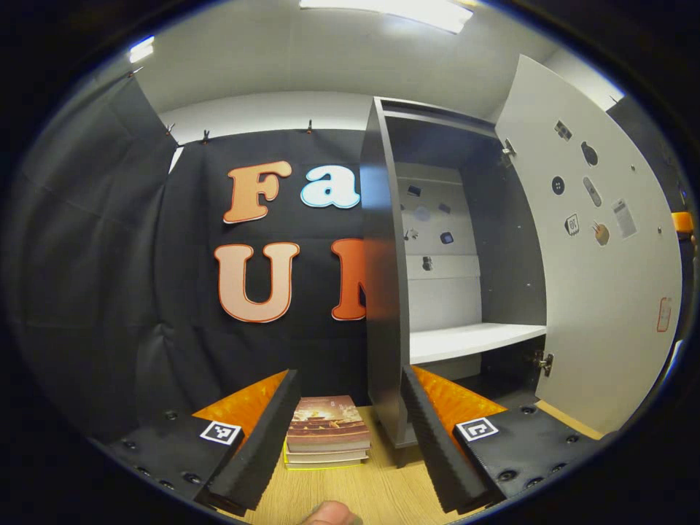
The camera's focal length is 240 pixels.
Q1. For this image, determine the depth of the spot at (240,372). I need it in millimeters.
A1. About 701 mm from the camera.

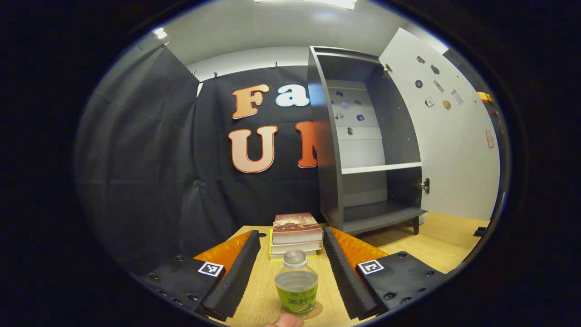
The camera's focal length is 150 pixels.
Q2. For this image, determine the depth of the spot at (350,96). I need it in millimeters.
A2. About 701 mm from the camera.

